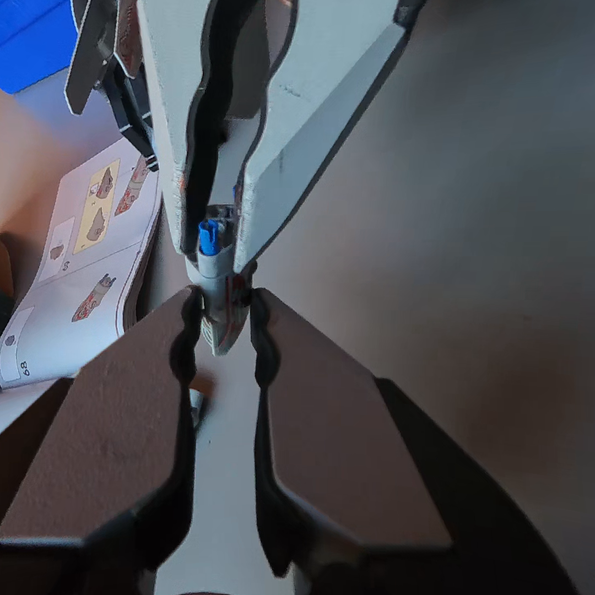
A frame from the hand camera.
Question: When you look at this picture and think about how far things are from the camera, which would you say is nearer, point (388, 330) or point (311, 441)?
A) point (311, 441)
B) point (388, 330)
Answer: A)

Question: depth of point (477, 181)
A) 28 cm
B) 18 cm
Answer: B)

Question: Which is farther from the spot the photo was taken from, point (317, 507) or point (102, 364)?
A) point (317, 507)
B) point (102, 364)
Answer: B)

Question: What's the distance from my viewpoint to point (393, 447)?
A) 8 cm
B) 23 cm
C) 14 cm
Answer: A)

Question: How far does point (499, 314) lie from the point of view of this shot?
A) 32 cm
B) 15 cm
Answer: B)

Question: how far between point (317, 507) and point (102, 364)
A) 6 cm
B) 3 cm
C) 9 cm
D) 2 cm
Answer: A)

